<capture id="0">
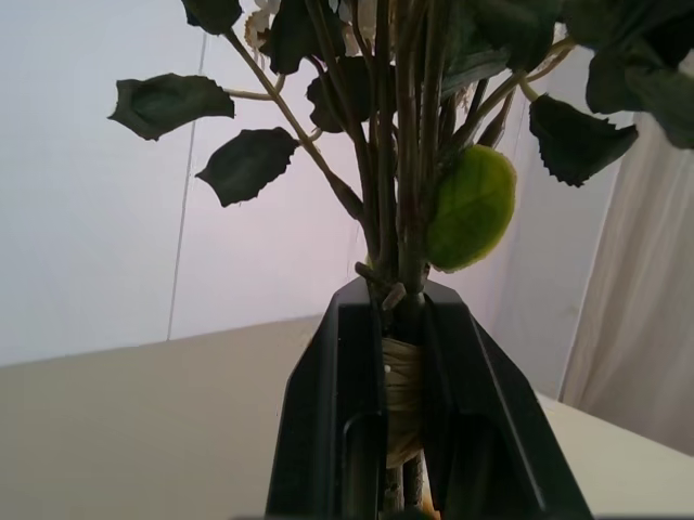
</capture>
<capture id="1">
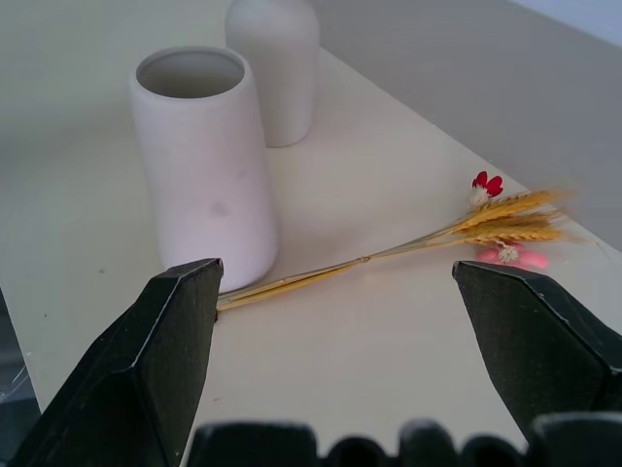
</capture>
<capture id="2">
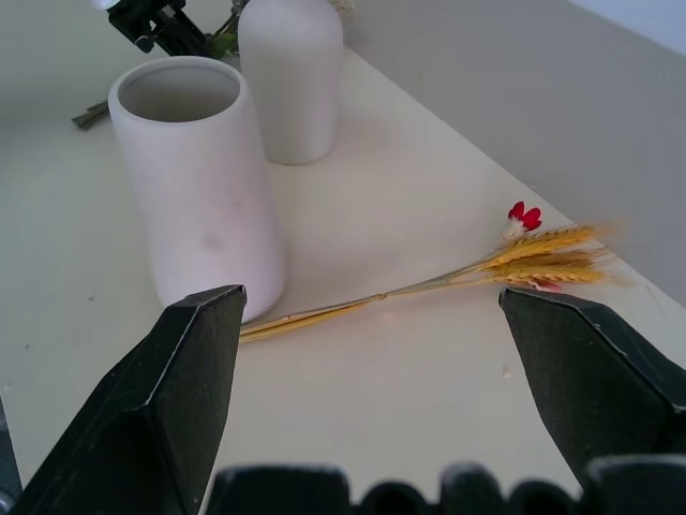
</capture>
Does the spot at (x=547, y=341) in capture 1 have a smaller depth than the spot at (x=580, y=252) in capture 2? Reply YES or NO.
YES
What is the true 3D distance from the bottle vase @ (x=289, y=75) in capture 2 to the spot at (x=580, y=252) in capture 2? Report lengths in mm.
Approx. 237 mm
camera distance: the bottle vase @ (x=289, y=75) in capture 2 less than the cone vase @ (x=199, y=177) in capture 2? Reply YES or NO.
NO
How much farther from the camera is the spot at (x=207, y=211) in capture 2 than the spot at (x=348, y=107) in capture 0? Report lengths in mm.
96 mm
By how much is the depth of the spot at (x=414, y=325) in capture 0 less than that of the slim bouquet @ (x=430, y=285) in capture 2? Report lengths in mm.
199 mm
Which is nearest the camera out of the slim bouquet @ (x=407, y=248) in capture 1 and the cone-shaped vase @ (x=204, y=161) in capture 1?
The cone-shaped vase
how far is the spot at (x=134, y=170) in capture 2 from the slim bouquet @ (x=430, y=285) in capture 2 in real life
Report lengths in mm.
Approx. 190 mm
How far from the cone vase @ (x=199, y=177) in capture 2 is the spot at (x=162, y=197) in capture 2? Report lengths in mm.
Approx. 20 mm
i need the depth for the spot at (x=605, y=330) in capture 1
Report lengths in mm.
Approx. 63 mm
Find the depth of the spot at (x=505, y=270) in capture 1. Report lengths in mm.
Approx. 84 mm
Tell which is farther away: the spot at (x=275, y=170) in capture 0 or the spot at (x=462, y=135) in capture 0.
The spot at (x=275, y=170) in capture 0
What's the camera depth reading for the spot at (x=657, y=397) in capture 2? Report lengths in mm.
Approx. 59 mm
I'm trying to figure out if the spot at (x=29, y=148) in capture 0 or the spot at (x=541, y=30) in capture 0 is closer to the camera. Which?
The spot at (x=541, y=30) in capture 0
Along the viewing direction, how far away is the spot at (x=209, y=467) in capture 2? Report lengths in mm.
Approx. 75 mm
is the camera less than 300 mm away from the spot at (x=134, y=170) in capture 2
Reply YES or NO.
YES
